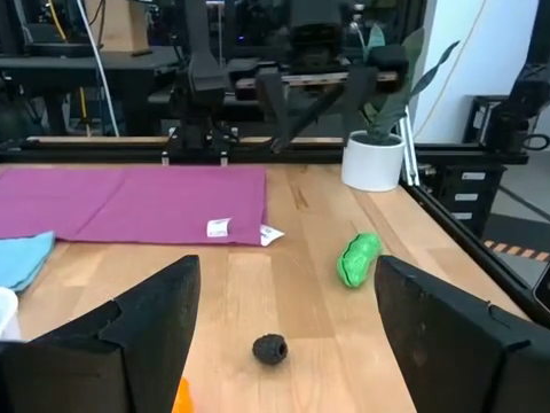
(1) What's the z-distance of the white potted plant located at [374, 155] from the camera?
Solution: 58.5 cm.
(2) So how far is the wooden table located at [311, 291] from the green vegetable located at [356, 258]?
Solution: 5.9 cm.
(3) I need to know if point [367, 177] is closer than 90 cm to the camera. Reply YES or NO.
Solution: YES.
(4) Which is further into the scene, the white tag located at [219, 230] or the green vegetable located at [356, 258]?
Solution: The white tag.
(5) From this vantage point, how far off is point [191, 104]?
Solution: 63.6 cm.
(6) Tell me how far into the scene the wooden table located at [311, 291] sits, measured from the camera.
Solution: 37.0 cm.
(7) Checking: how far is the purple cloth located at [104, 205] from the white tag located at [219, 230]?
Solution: 18.8 cm.
